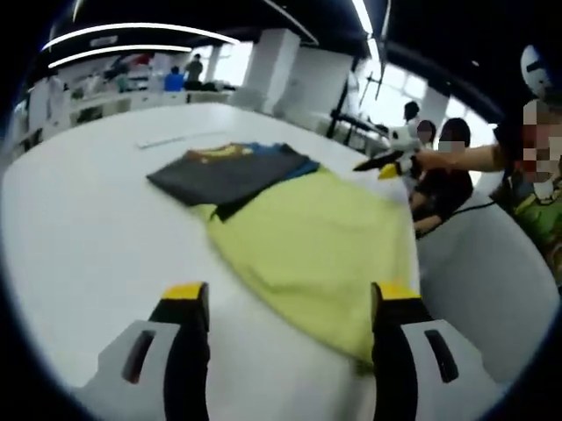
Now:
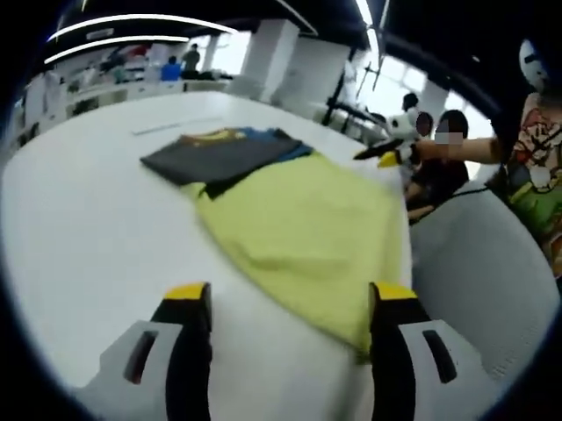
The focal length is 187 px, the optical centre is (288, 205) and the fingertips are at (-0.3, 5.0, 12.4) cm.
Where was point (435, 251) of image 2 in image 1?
[443, 262]
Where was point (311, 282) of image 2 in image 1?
[321, 303]
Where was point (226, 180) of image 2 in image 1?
[236, 200]
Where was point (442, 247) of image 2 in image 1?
[449, 259]
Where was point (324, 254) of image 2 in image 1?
[334, 275]
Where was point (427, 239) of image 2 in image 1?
[434, 252]
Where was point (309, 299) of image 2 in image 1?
[319, 319]
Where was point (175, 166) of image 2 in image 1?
[182, 184]
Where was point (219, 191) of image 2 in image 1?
[229, 213]
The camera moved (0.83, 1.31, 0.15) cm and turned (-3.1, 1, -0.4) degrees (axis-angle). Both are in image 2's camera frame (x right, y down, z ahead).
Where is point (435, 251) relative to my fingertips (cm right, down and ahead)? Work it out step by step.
Same point in image 1: (443, 262)
Lens distortion: too large to triangulate
Depth ≈ 20.4 cm
Right of the camera ≈ 21.6 cm
Down from the camera ≈ 6.7 cm
From the fingertips = (right, down, depth) − fingertips = (21.6, 6.7, 20.4) − (-0.3, 5.0, 12.4) = (21.9, 1.7, 8.0) cm
Between the fingers? no
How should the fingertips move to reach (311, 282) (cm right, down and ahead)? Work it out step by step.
Same point in image 1: (321, 303)
Lens distortion: too large to triangulate
Depth ≈ 15.5 cm
Right of the camera ≈ 2.0 cm
Down from the camera ≈ 6.9 cm
From the fingertips = (right, down, depth) − fingertips = (2.0, 6.9, 15.5) − (-0.3, 5.0, 12.4) = (2.3, 1.9, 3.1) cm
Between the fingers? no
